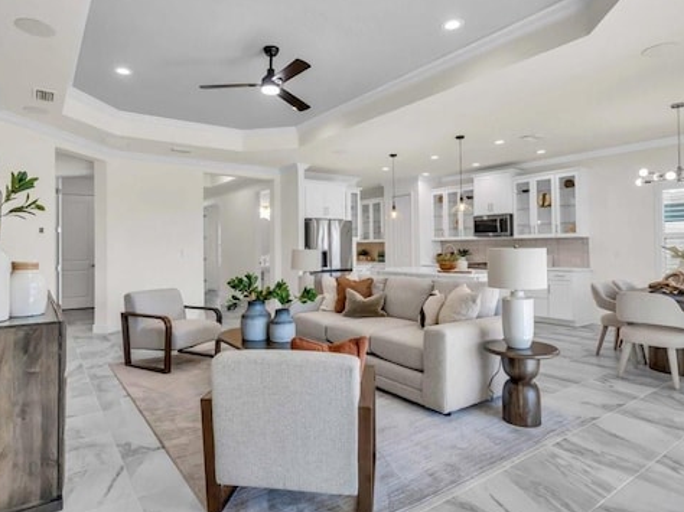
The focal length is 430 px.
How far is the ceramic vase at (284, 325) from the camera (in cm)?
329.7
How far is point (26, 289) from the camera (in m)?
2.217
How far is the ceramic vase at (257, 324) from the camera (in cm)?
335.0
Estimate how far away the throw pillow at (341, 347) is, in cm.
204.7
